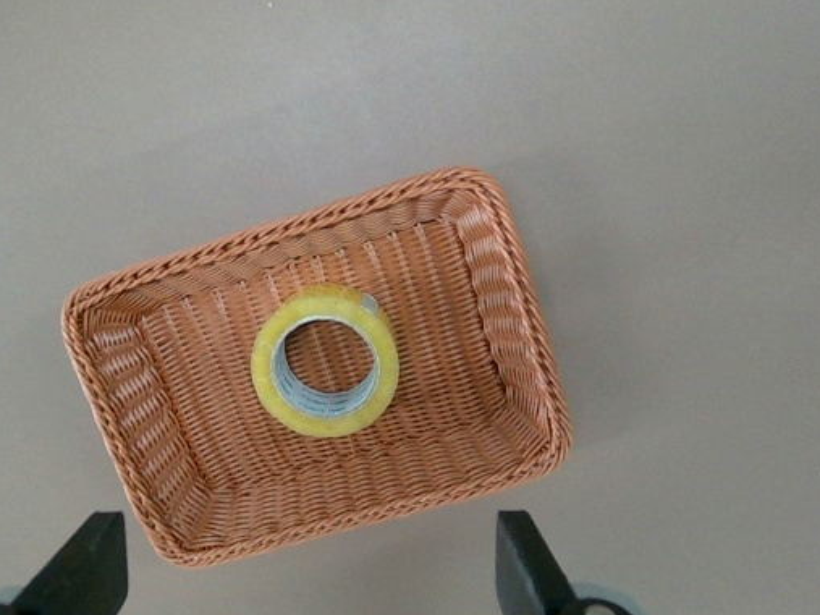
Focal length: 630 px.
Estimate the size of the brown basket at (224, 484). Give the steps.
True size ≈ 34.2 cm
Edge pixels: (106, 444), (538, 307)
Size in pixels = √((538 - 106)² + (444 - 307)²) = 453 px
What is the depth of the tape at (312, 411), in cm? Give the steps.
True size ≈ 10.7 cm
Edge pixels: (253, 360), (397, 360)
Size in pixels = 397 - 253 = 144 px
Depth = focal length · true size / size in pixels = 630 · 10.7 / 144 = 46.8 cm
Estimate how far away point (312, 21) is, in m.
0.479
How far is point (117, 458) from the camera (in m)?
0.485
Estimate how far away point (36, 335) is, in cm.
53.4
